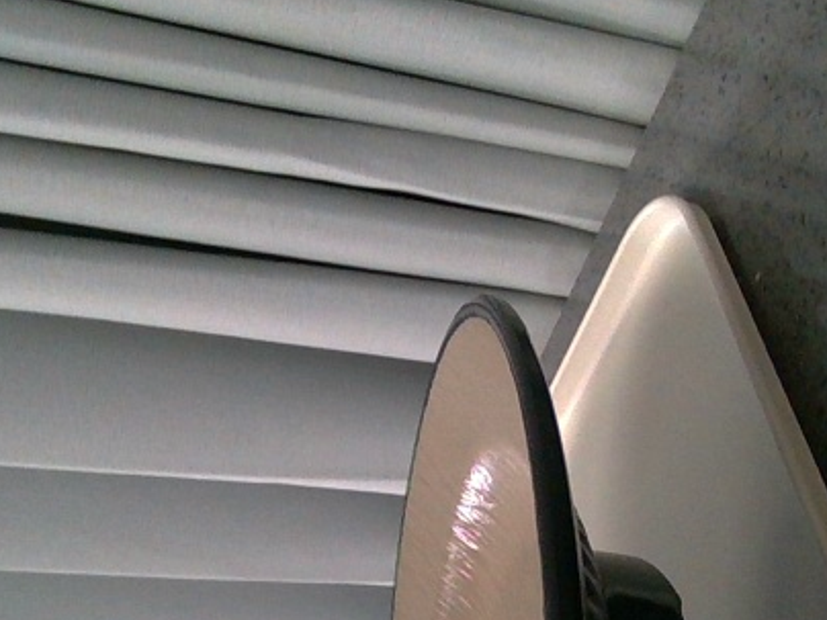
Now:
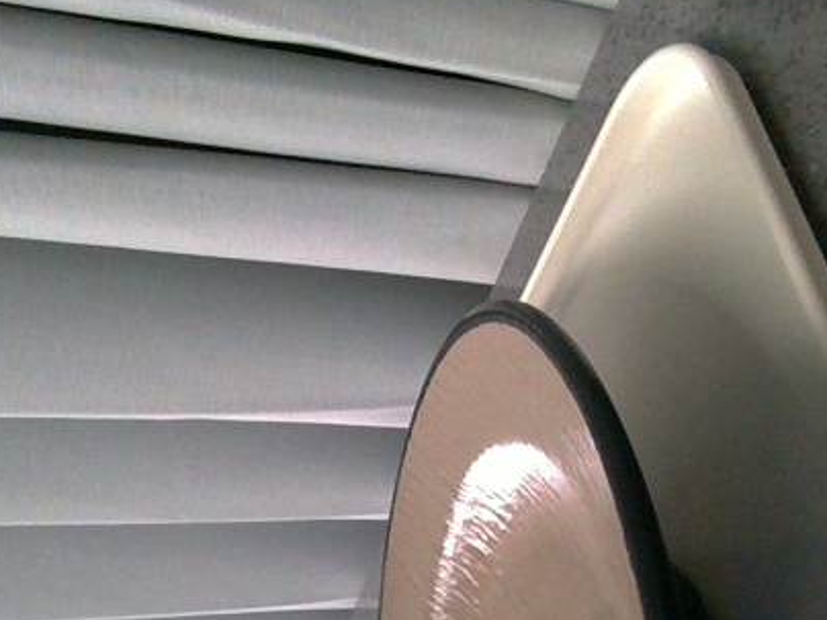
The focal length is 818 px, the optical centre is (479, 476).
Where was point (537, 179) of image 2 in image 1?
[567, 292]
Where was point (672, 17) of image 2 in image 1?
[667, 176]
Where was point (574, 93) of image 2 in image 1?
[597, 227]
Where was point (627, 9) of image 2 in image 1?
[636, 169]
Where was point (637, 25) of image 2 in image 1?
[643, 181]
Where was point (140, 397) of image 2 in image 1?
[226, 462]
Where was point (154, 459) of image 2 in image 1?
[226, 522]
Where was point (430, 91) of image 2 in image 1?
[484, 224]
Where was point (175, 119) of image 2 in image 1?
[287, 239]
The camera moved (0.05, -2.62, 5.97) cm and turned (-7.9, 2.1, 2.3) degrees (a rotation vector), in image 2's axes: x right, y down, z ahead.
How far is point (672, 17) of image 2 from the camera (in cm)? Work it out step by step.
Match in image 1: (667, 176)
Lens distortion: small
Without the rotation = (667, 176) rotated by (7.9, -2.1, -2.3) degrees = (631, 36)
Parallax in x = 631 − 672 = -41 px
Pixels from centre = 631 − 479 = 152 px
Depth = (focal length × move right − pixels from centre × move ahead) / parallax = (818 × 0.05 − 152 × 5.97) / (-41) = (40.9 − 907.44) / (-41) = -866.54 / (-41) = 21.1 cm
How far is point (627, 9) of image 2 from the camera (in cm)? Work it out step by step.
Match in image 1: (636, 169)
Lens distortion: small
Without the rotation = (636, 169) rotated by (7.9, -2.1, -2.3) degrees = (599, 29)
Parallax in x = 599 − 627 = -28 px
Pixels from centre = 599 − 479 = 120 px
Depth = (focal length × move right − pixels from centre × move ahead) / parallax = (818 × 0.05 − 120 × 5.97) / (-28) = (40.9 − 716.4) / (-28) = -675.5 / (-28) = 24.1 cm
